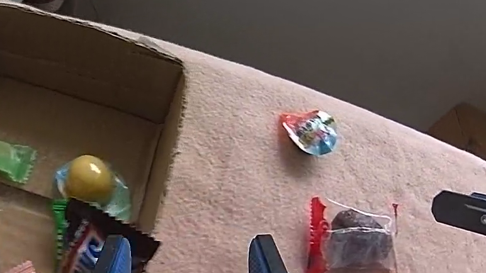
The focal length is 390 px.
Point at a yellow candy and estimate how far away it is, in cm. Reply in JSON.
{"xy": [90, 177], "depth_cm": 20.8}
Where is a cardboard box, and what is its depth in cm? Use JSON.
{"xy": [69, 87], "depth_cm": 25.3}
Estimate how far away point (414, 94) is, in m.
0.855
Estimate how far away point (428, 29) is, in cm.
68.7
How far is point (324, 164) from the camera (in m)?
0.288
